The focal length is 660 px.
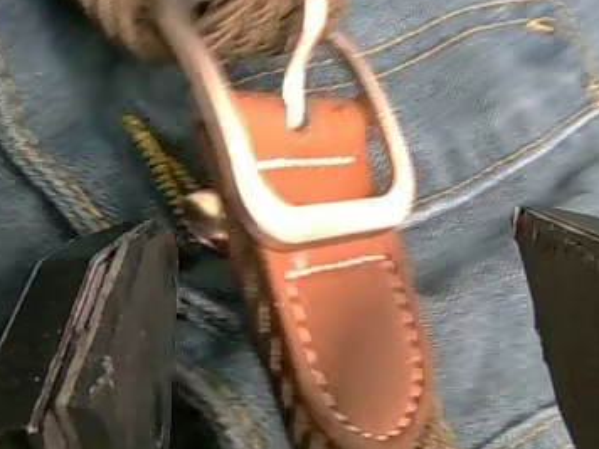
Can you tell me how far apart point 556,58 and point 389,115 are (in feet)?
0.285

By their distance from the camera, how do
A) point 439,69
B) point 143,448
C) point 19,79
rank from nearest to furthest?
point 143,448
point 19,79
point 439,69

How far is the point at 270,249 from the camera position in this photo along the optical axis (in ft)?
0.308

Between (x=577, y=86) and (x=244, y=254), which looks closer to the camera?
(x=244, y=254)

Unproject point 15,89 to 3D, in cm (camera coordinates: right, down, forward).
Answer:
(-4.2, -2.0, 9.9)

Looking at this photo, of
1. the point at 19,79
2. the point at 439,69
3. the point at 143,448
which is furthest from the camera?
the point at 439,69

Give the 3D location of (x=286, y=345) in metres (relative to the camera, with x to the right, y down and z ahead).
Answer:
(-0.002, 0.017, 0.093)

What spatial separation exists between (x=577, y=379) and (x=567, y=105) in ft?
0.356

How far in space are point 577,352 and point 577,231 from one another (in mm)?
16

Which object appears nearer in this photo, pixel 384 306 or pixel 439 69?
pixel 384 306

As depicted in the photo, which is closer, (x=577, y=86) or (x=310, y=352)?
(x=310, y=352)

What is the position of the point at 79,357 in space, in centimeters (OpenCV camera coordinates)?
(-2.1, 1.3, 6.2)

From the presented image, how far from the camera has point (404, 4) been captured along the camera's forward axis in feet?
0.514

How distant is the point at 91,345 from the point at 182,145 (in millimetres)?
54

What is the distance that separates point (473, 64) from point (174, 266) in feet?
0.314

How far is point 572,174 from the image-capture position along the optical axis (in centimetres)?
17.0

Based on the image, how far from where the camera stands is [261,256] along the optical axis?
9.4cm

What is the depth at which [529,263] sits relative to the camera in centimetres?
10.5

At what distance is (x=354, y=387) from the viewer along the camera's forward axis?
9.5 cm

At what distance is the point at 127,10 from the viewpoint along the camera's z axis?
9.8 centimetres

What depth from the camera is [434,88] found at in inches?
5.98

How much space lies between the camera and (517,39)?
17.3 centimetres

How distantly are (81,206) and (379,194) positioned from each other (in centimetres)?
4.7
